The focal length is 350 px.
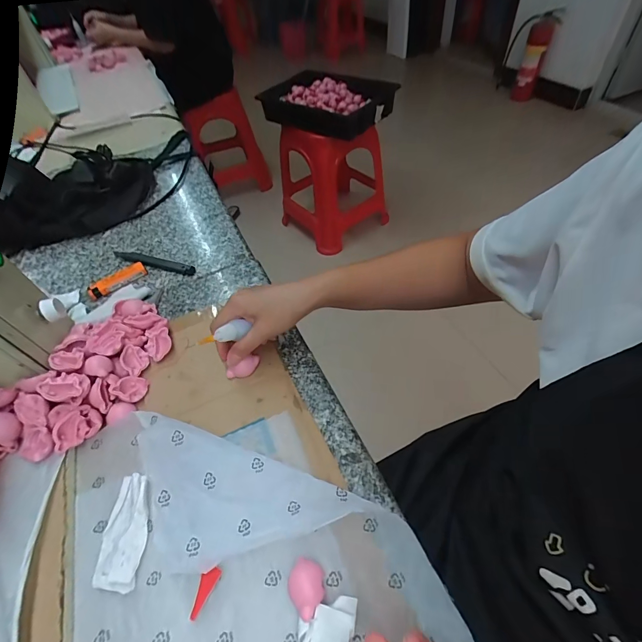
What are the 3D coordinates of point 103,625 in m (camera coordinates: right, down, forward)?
(-0.158, 0.222, 0.258)

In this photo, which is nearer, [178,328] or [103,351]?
[103,351]

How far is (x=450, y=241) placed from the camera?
38.4cm

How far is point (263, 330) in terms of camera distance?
35.6 cm

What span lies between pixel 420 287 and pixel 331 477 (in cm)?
22.1

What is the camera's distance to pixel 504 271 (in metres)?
0.341

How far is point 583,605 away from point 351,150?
5.174ft

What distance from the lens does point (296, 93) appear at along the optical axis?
1.387 m

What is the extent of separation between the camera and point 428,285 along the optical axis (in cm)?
39.7

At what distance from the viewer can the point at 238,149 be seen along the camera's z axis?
7.680 feet

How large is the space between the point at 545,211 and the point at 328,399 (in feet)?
0.823

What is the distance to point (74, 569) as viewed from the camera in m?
0.281

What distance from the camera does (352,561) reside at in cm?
26.7

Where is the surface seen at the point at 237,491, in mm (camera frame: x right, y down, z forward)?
(-65, 134, 276)

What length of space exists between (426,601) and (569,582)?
101 mm

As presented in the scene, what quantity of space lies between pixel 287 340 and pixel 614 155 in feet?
1.057

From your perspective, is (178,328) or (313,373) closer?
(313,373)

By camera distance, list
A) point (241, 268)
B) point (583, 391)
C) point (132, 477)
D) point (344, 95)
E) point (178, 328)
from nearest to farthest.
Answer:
point (583, 391) → point (132, 477) → point (178, 328) → point (241, 268) → point (344, 95)

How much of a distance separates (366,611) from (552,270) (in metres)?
0.285

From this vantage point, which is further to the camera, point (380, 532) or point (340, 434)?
point (340, 434)

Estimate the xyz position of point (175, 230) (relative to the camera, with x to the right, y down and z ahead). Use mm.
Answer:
(-242, -151, 587)

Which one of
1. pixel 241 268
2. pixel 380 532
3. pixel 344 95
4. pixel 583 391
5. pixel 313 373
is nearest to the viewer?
pixel 583 391

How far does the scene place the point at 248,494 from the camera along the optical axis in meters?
0.275
